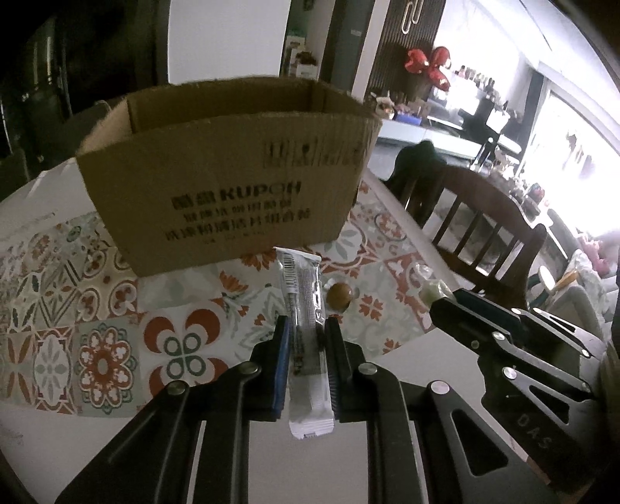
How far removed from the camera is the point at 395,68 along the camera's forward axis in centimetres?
168.2

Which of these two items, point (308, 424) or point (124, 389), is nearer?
point (308, 424)

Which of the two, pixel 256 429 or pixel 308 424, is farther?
pixel 256 429

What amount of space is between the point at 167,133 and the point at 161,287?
0.154 meters

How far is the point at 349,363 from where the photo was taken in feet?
0.283

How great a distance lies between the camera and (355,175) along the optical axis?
19.5 cm

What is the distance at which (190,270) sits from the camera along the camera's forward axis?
8.82 inches

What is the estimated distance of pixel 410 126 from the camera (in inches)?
75.45

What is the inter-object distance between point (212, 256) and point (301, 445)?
0.190 m

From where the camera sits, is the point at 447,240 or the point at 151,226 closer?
the point at 151,226

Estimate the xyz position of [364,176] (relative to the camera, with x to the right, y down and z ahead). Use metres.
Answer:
(0.097, -0.149, 0.379)

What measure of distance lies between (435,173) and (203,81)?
0.412 metres

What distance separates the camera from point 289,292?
0.131m

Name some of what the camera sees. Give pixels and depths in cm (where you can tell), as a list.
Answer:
- patterned mat (96, 310)
- long clear stick packet (303, 295)
- open cardboard box (232, 202): 17.6 cm
- round brown wrapped snack (339, 293): 21.9 cm

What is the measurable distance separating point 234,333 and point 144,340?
8.8 centimetres

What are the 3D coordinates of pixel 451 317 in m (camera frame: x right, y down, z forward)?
(0.082, 0.031, 0.115)

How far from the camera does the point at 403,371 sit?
19.5 cm

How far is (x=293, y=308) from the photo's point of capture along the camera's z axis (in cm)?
12.8
